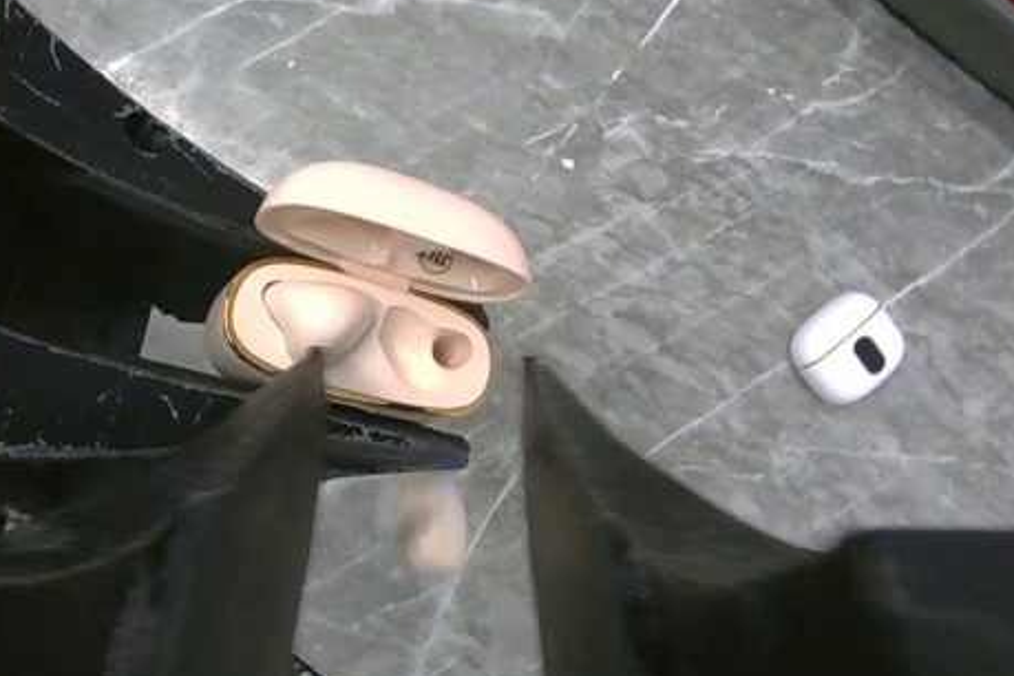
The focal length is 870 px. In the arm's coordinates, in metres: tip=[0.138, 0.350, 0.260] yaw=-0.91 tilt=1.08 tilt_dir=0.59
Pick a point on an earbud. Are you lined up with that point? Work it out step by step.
Earbud: pixel (328, 317)
Where the gripper would land if it went straight down: (411, 391)
Offset right in the picture: about -0.016 m
Offset up in the picture: about 0.011 m
Picture right, in the arm's axes = (cos(yaw), sin(yaw)) = (cos(-0.91), sin(-0.91)) = (0.614, -0.790)
Picture up, in the arm's axes = (-sin(yaw), cos(yaw)) = (0.790, 0.614)
Move = offset right * picture right + offset up * picture up = -0.016 * (0.614, -0.790) + 0.011 * (0.790, 0.614) = (-0.001, 0.019) m
Target = tip + move = (0.138, 0.350) + (-0.001, 0.019) = (0.137, 0.369) m
Length of the move = sqrt((-0.001)^2 + 0.019^2) = 0.019 m
Lined up (within 0.02 m)? 0.019 < 0.02, so yes
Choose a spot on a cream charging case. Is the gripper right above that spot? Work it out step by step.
Cream charging case: pixel (396, 248)
Where the gripper would land if it went straight down: (411, 391)
Offset right in the picture: about -0.003 m
Offset up in the picture: about 0.025 m
Picture right, in the arm's axes = (cos(yaw), sin(yaw)) = (cos(-0.91), sin(-0.91)) = (0.614, -0.790)
Picture up, in the arm's axes = (-sin(yaw), cos(yaw)) = (0.790, 0.614)
Move = offset right * picture right + offset up * picture up = -0.003 * (0.614, -0.790) + 0.025 * (0.790, 0.614) = (0.018, 0.018) m
Target = tip + move = (0.138, 0.350) + (0.018, 0.018) = (0.156, 0.368) m
Length of the move = sqrt(0.018^2 + 0.018^2) = 0.025 m
Lined up (within 0.02 m)? 0.025 >= 0.02, so no
